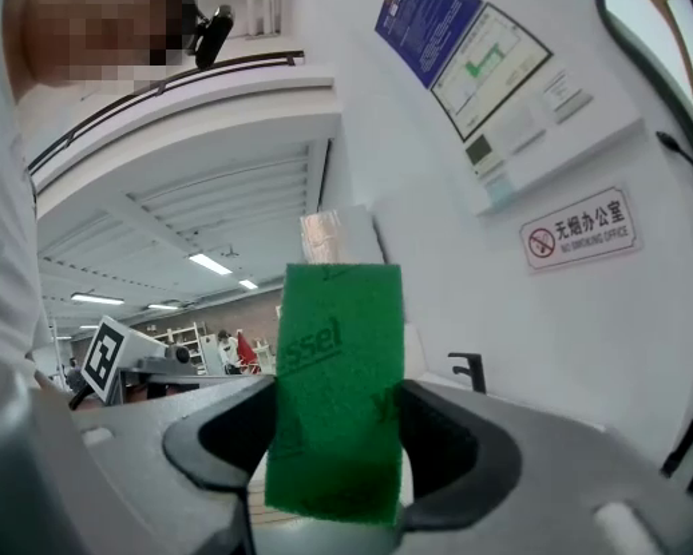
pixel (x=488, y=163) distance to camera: 40.4cm
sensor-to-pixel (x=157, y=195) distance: 150.7cm
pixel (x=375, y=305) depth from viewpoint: 11.1cm
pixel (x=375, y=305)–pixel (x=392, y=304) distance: 1.0cm
